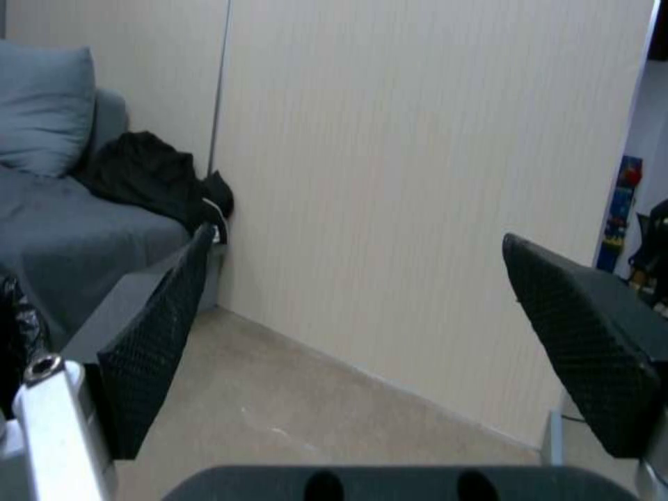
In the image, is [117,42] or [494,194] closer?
[494,194]

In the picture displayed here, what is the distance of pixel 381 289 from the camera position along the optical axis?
115.8 centimetres

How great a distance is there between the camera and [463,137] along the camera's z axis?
104.0 centimetres

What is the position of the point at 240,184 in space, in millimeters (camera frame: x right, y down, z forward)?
(-363, -195, 1300)

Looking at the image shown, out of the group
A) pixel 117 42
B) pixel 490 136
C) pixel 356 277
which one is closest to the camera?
pixel 490 136

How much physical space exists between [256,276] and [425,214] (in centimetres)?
65.0

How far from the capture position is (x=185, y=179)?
1.262 m

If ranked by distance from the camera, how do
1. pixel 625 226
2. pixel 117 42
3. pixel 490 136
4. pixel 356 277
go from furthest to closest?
pixel 625 226, pixel 117 42, pixel 356 277, pixel 490 136

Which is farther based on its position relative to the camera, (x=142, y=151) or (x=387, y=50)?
(x=142, y=151)

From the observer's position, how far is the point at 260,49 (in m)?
1.229

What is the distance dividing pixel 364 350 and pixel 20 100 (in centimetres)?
138.7

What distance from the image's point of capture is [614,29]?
2.956ft

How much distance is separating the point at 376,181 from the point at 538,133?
0.485 metres

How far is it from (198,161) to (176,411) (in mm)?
781

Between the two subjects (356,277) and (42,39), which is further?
(42,39)

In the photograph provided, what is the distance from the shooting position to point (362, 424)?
95.2 centimetres

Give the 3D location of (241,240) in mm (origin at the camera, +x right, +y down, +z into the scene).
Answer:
(-365, -34, 1318)

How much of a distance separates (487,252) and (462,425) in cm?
41.5

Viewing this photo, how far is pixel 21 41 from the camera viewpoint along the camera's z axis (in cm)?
162.0

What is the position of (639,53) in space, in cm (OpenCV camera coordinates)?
(80.3, -39.6, 89.0)

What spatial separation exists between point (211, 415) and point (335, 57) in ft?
2.976

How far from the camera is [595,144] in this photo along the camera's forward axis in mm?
934

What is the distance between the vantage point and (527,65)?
97.1 centimetres
